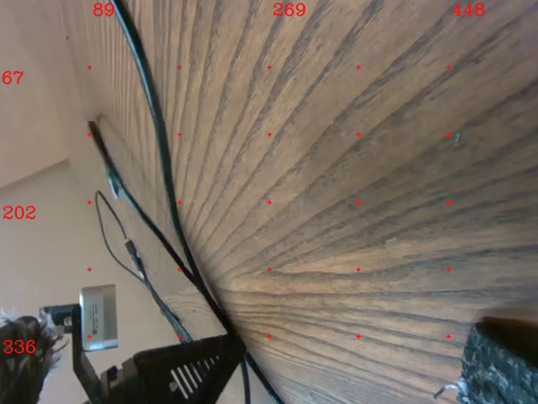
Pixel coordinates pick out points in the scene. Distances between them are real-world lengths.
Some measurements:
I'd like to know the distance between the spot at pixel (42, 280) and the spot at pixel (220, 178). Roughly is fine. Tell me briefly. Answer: Around 37 inches, point to point.
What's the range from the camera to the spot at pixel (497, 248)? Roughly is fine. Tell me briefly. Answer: 3 inches or so.
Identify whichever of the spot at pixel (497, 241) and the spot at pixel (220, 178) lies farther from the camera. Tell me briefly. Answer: It's the spot at pixel (220, 178).
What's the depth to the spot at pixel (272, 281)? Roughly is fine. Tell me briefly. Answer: Maybe 8 inches.
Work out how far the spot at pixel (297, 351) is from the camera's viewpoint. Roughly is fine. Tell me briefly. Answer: Depth: 8 inches.
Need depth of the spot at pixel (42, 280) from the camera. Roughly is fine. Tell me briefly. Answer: Looks like 38 inches.
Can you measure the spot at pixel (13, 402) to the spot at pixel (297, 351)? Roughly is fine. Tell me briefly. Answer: They're about 6 inches apart.
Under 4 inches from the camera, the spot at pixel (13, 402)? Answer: Yes
